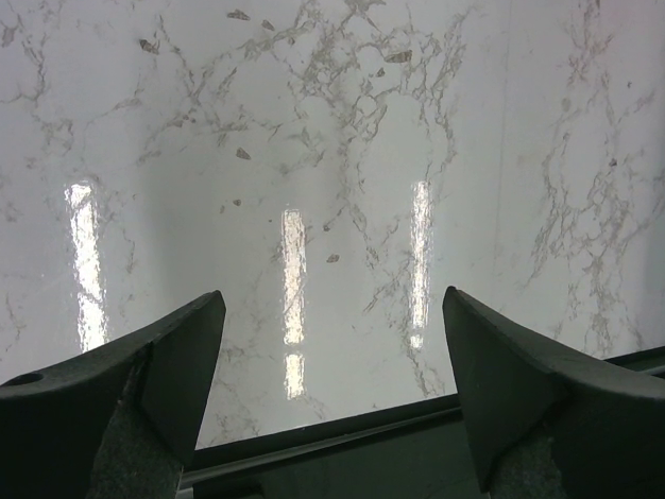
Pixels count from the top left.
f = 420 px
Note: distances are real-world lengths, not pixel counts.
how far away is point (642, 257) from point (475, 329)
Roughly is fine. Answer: Looks like 50 cm.
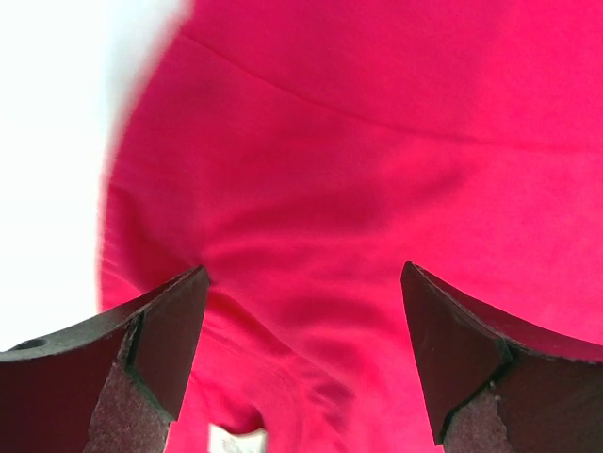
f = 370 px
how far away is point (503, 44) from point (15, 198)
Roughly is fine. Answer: Looks like 18 cm.
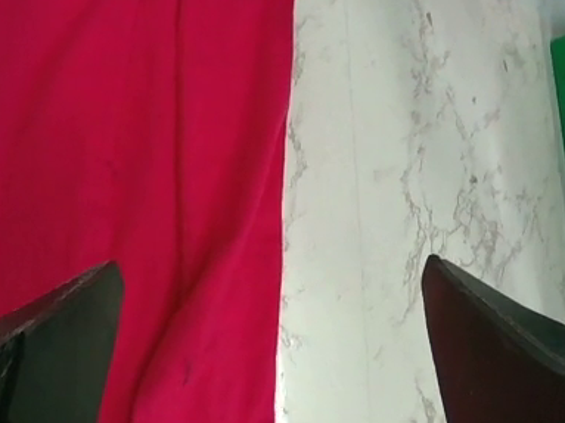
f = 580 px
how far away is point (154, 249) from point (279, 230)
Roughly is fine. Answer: Looks like 10 cm.
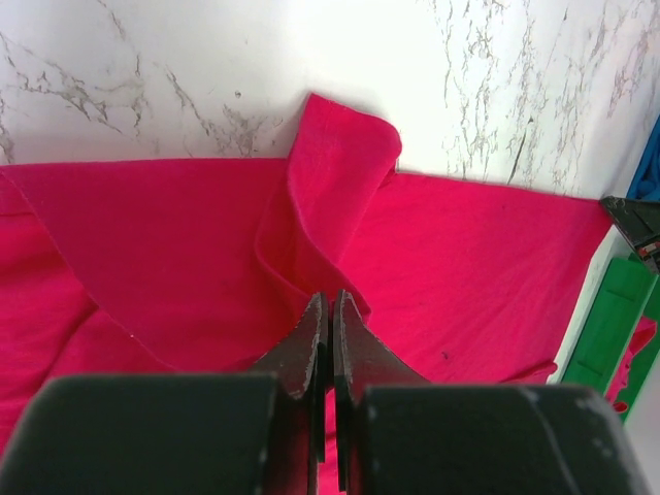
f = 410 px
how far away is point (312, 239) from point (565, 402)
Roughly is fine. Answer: Looks like 21 cm.
